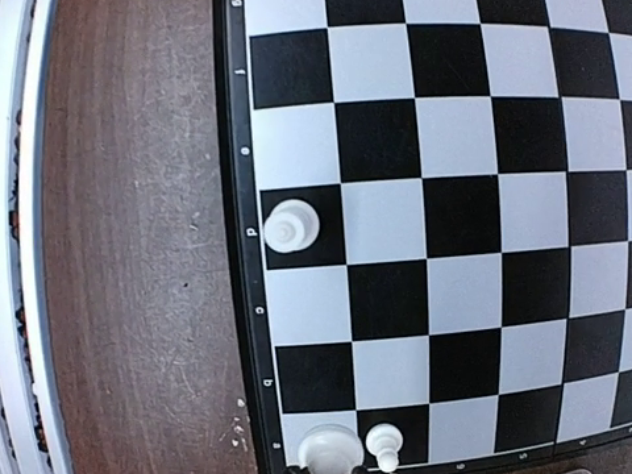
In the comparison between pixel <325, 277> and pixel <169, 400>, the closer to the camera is pixel <325, 277>.
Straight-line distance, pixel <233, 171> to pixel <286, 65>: 4.7 cm.
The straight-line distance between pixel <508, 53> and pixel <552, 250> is 8.3 cm.
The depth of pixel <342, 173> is 16.9 cm.
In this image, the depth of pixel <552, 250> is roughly 16.8 cm.
